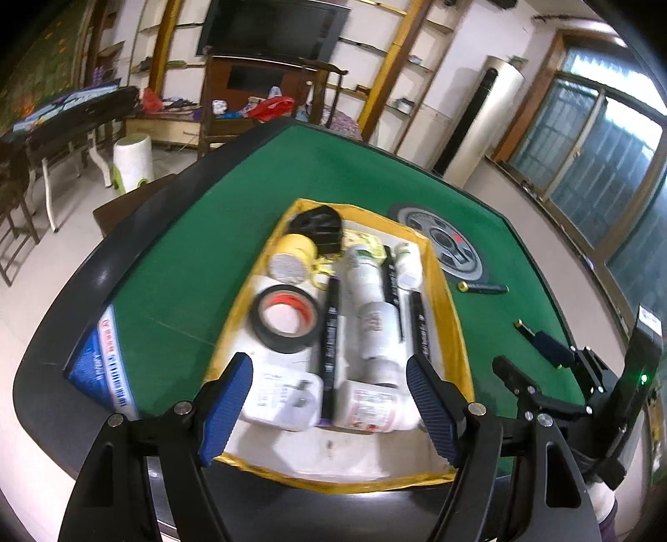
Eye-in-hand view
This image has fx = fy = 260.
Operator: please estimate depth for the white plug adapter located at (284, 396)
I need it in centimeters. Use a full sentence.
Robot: The picture puts the white plug adapter located at (284, 396) at a depth of 15.2 cm.
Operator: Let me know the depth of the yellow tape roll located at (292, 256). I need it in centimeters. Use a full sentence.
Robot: Measured from the camera, the yellow tape roll located at (292, 256) is 22.4 cm away.
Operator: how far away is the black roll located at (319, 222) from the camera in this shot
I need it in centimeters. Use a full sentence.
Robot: The distance between the camera and the black roll located at (319, 222) comes out to 27.3 cm.
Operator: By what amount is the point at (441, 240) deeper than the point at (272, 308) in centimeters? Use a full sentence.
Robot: The point at (441, 240) is farther from the camera than the point at (272, 308) by 20.9 cm.
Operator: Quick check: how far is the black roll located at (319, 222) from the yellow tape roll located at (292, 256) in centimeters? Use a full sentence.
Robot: A string stretched from the black roll located at (319, 222) to the yellow tape roll located at (292, 256) would measure 6.9 cm.
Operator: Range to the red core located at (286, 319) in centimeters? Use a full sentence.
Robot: The z-distance from the camera to the red core located at (286, 319) is 22.0 cm.
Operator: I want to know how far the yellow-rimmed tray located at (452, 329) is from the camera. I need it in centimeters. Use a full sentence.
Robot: Looking through the camera, the yellow-rimmed tray located at (452, 329) is about 22.5 cm away.
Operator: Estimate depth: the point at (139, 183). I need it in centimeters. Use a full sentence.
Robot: The point at (139, 183) lies at roughly 120.3 cm from the camera.
